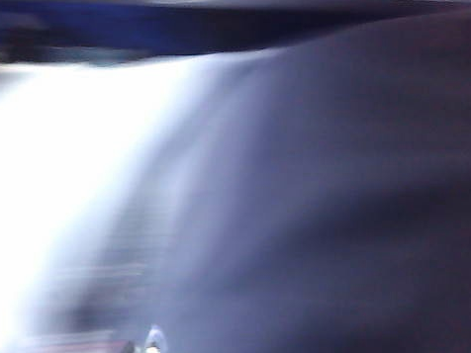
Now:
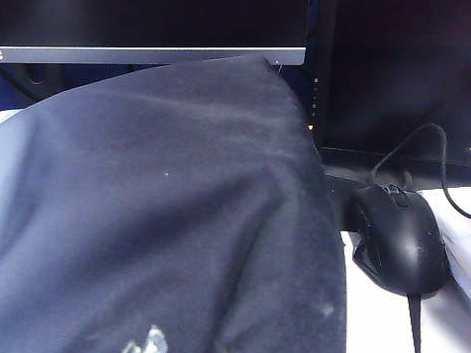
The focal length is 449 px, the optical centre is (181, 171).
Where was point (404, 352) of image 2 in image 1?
out of view
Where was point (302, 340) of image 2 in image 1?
out of view
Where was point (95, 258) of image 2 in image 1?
[308, 229]
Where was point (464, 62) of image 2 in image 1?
out of view
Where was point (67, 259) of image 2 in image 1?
[281, 226]
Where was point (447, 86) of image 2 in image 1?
out of view
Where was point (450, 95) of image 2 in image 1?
out of view
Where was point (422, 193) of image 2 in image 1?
out of view
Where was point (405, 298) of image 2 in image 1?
out of view
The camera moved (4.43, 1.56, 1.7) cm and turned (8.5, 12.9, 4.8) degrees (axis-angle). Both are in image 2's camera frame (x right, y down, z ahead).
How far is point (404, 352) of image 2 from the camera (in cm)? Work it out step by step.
In image 1: out of view, so can't triangulate
Depth ≈ 30.4 cm
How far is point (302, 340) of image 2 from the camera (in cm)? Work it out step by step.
In image 1: out of view, so can't triangulate
Depth ≈ 12.1 cm
